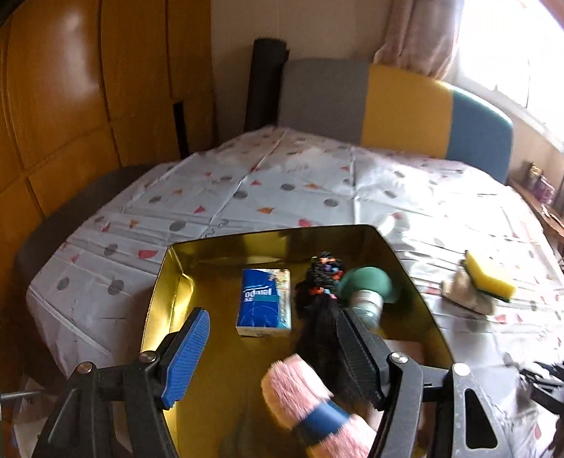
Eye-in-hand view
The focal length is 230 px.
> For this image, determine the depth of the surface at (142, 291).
approximately 0.267m
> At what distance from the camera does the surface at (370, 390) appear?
approximately 0.062m
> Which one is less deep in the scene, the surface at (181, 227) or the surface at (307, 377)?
the surface at (307, 377)
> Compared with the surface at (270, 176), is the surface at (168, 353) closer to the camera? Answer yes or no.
yes
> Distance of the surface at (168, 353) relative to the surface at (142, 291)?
approximately 0.245m
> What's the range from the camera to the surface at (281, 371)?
approximately 0.166m
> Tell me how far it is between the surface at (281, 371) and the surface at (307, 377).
approximately 0.022m
